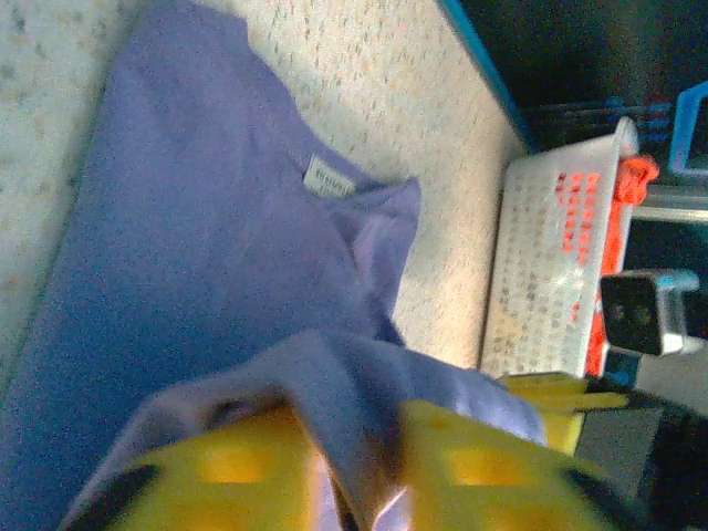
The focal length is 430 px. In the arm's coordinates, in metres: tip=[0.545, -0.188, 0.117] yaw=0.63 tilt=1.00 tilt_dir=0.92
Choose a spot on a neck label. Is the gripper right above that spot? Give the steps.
Neck label: pixel (329, 178)
Spot straight below the gripper: (359, 423)
Error right in the image ≈ 0.113 m, after correcting for the viewing angle (in raw pixels, the point is left of the landing spot)
Error up in the image ≈ 0.048 m
Image right, in the arm's axes = (cos(yaw), sin(yaw)) = (cos(0.63), sin(0.63)) = (0.808, 0.589)
Image up, in the arm's axes = (-sin(yaw), cos(yaw)) = (-0.589, 0.808)
Move = error right × image right + error up × image up = 0.113 × (0.808, 0.589) + 0.048 × (-0.589, 0.808) = (0.063, 0.105) m
Goal = tip + move = (0.545, -0.188) + (0.063, 0.105) = (0.608, -0.083) m
Length of the move = √(0.063² + 0.105²) = 0.122 m
Lined up (within 0.02 m)? 0.122 ≥ 0.02, so no
